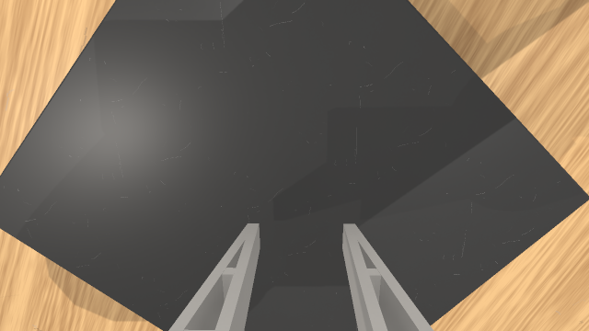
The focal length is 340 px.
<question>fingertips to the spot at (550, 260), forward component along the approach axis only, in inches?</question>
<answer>2.6 inches</answer>
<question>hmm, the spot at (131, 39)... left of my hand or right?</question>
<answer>left</answer>
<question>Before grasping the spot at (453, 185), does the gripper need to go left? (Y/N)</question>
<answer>N</answer>
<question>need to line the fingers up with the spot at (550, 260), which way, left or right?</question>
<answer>right</answer>
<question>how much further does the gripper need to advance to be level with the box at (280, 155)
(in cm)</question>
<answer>1.5 centimetres</answer>
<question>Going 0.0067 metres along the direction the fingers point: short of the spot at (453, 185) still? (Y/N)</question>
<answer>Y</answer>
